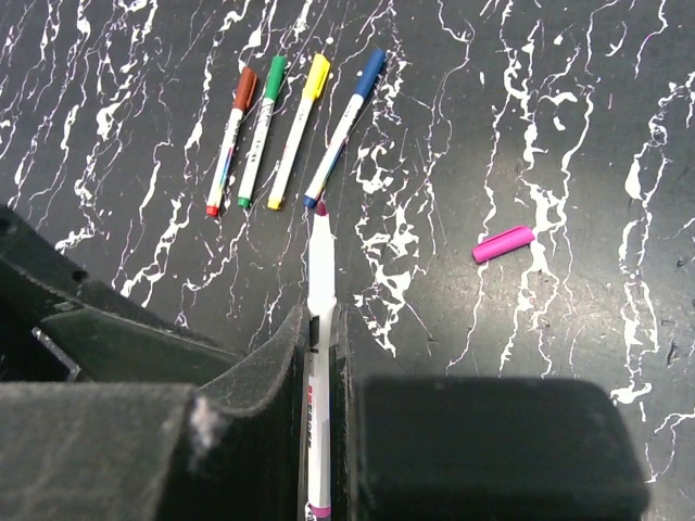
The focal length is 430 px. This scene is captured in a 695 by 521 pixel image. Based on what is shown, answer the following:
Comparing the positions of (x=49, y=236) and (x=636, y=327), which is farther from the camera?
(x=49, y=236)

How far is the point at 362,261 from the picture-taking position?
33.3 cm

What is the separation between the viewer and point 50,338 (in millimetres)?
181

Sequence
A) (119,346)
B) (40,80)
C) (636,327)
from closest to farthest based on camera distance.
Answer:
(119,346)
(636,327)
(40,80)

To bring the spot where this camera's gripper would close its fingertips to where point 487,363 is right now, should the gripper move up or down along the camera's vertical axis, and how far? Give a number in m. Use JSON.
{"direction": "down", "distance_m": 0.051}

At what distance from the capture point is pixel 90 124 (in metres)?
0.461

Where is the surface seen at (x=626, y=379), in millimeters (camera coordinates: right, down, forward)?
(174, 72, 264)

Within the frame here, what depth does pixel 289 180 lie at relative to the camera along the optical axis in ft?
1.206

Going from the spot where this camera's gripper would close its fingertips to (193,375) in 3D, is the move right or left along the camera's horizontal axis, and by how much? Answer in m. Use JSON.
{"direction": "left", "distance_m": 0.062}

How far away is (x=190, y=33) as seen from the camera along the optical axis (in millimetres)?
438

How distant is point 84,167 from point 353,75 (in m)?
0.305

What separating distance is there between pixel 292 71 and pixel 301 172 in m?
0.100

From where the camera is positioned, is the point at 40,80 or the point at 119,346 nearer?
the point at 119,346

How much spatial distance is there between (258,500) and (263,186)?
0.336 meters

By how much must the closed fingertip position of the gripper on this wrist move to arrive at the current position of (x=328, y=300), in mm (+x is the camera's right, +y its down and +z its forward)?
(2, -5, -9)

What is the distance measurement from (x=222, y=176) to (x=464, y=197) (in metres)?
0.210

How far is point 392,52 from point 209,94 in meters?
0.182

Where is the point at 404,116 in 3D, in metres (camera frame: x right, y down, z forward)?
(0.045, -0.119, 0.345)

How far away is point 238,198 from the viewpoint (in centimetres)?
38.1

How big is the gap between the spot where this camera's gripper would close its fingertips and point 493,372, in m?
0.185

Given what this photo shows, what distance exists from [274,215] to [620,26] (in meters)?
0.296

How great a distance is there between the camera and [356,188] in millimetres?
346

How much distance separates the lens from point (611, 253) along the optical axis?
0.916 feet

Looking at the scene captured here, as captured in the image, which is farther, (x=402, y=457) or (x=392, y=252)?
(x=392, y=252)

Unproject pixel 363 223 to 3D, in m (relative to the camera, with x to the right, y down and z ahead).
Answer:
(0.012, -0.033, 0.339)

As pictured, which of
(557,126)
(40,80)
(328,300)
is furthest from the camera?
(40,80)

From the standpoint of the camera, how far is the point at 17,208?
0.474 metres
